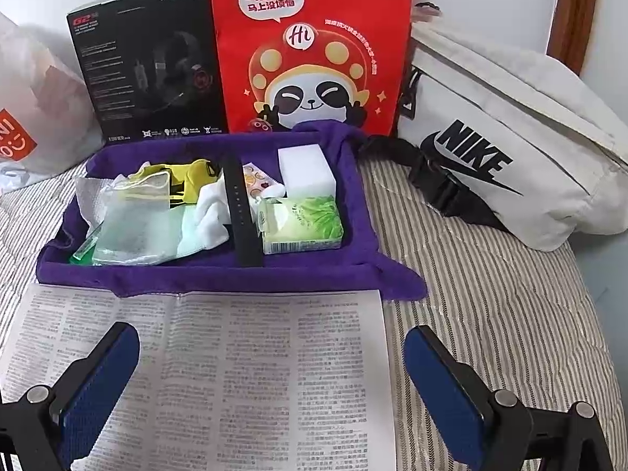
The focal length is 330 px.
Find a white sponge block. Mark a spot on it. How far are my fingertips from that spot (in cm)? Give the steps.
Where the fingertips would meet: pixel (274, 324), depth ~ 12.9 cm
White sponge block: pixel (305, 169), depth ~ 34.4 cm
Ahead = object depth - fingertip depth = 34.4 - 12.9 = 21.5 cm
Right of the fingertips ~ 3.4 cm
Down from the fingertips ~ -10.6 cm
Distance = sqrt(ahead**2 + right**2 + down**2) = sqrt(21.5**2 + 3.4**2 + (-10.6)**2) = 24.2 cm
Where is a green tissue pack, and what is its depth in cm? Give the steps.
Position in the image: (307, 224)
Edges: (258, 227), (340, 220)
Span in the image = sqrt((340 - 258)**2 + (227 - 220)**2) = 82 px
Physical span ~ 7.7 cm
Distance from the camera = focal length * physical span / span in the image = 330 * 7.7 / 82 = 31.0 cm
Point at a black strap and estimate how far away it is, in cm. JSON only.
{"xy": [438, 186], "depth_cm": 33.7}
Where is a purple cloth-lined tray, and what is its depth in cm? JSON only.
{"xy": [351, 267], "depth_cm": 26.2}
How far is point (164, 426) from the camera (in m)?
0.210
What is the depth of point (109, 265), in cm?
27.5
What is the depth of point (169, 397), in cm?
22.7
